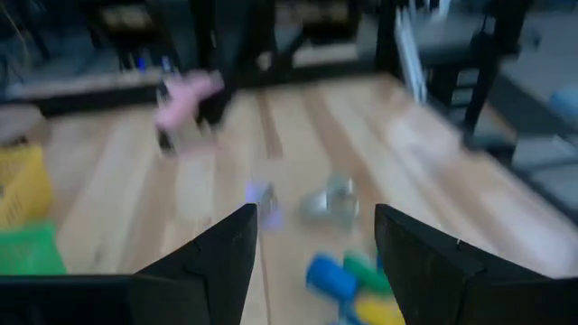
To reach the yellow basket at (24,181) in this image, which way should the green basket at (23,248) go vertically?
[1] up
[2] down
1
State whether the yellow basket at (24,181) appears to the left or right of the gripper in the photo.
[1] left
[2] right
1
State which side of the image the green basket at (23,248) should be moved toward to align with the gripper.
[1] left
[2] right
2
